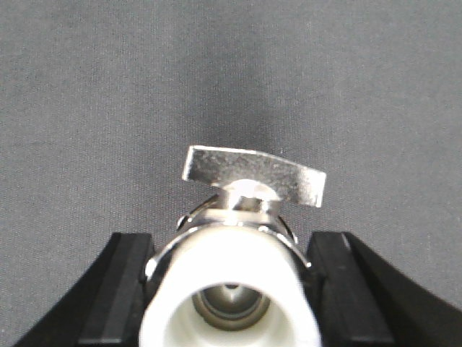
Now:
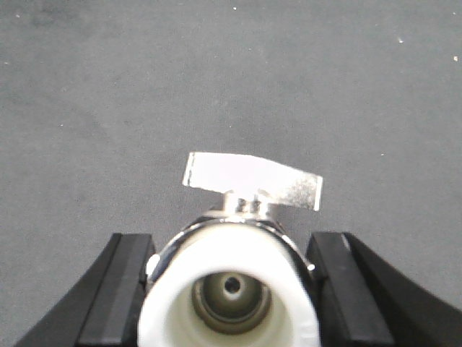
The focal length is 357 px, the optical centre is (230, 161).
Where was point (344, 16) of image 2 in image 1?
out of view
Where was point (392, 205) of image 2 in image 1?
[402, 49]
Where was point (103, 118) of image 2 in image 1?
out of view
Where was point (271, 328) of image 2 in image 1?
moved
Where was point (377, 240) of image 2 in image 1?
[380, 99]
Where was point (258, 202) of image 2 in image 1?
moved
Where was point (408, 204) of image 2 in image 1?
[423, 46]
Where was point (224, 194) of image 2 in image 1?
moved
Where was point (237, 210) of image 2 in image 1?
moved
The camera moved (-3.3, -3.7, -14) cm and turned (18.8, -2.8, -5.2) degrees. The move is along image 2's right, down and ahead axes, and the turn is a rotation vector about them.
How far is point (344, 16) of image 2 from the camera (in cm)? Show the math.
Match in image 1: out of view, so can't triangulate
Depth: about 70.2 cm
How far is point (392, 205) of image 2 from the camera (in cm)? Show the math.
Match in image 1: (402, 49)
Lens distortion: small
Corrected for the turn = (402, 49) rotated by (-18.8, 2.8, 5.2) degrees = (421, 185)
Shift in x = 421 - 392 = 29 px
Pixels from centre = 421 - 230 = 191 px
Depth = (focal length * move right - pixels from centre * move ahead) / shift = (357 * (-3.3) - 191 * (-14)) / 29 = (-1178.1 - (-2674)) / 29 = 1495.9 / 29 = 51.6 cm
